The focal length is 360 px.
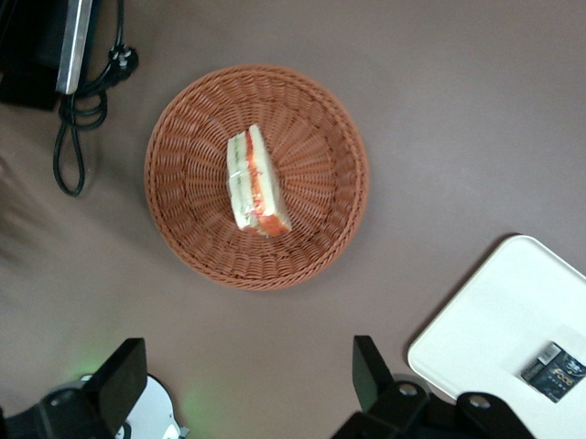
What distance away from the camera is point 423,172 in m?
0.498

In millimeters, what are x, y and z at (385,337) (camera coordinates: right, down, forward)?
(140, 177, 550)

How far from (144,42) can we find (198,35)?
7.6 centimetres

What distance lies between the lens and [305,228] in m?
0.508

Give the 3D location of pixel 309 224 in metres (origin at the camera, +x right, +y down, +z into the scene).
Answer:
(0.021, 0.000, 0.507)

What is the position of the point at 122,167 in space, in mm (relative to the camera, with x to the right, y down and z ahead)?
(-254, -83, 519)

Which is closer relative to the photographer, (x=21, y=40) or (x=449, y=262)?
(x=21, y=40)

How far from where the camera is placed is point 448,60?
0.468 meters

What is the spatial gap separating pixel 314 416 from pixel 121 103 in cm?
56.9

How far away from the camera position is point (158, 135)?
0.451m

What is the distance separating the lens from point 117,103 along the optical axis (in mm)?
501

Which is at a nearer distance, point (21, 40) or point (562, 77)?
point (21, 40)

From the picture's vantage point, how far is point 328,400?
1.891 feet

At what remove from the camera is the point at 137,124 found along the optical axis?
1.659 ft

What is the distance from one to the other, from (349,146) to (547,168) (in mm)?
285

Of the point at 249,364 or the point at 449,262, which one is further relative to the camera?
the point at 249,364

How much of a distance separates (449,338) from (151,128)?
543mm

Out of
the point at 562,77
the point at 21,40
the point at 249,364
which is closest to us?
the point at 21,40

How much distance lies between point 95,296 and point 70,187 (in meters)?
0.174

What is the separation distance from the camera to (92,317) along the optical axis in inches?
22.41

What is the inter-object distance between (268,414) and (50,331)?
38.3 cm

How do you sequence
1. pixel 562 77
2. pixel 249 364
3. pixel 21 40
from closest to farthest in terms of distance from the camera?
pixel 21 40 → pixel 562 77 → pixel 249 364

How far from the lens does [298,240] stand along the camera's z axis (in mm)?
512
